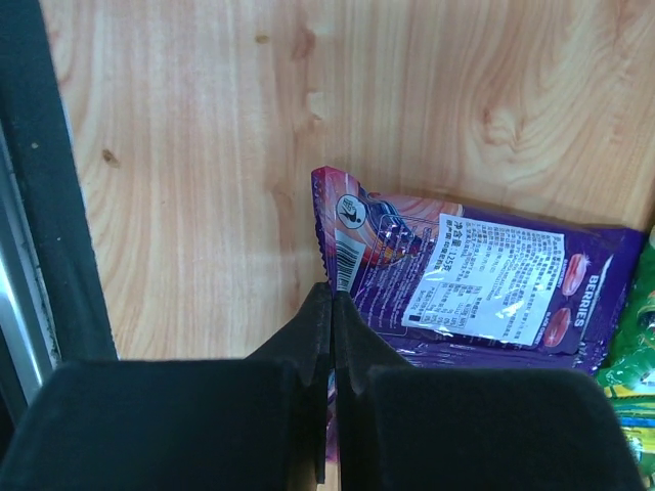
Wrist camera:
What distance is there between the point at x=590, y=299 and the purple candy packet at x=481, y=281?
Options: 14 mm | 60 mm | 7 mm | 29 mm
60 mm
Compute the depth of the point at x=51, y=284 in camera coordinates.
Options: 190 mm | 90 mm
190 mm
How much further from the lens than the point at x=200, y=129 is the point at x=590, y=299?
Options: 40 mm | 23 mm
23 mm
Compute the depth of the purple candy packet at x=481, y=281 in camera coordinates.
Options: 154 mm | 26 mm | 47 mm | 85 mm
154 mm
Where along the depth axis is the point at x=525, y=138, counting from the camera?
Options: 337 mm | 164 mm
164 mm
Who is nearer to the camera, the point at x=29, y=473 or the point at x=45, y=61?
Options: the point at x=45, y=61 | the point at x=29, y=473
the point at x=29, y=473
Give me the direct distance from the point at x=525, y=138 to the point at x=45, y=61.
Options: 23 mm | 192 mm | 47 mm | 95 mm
192 mm
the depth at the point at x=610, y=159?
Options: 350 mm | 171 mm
171 mm
